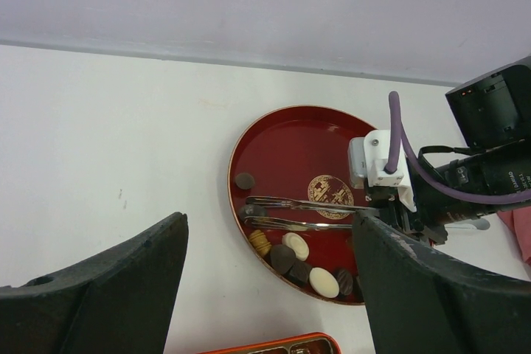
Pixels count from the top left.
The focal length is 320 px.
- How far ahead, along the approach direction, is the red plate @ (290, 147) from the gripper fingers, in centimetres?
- Approximately 25.8 cm.
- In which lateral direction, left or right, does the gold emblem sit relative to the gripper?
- I'm going with right.
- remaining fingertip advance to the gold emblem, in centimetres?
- Still 19.6 cm.
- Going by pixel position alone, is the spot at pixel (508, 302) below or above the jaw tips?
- The spot at pixel (508, 302) appears below the jaw tips in the shot.
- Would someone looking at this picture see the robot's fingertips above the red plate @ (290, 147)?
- No.
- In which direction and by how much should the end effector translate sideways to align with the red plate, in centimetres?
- Estimate: 3.0 cm right.
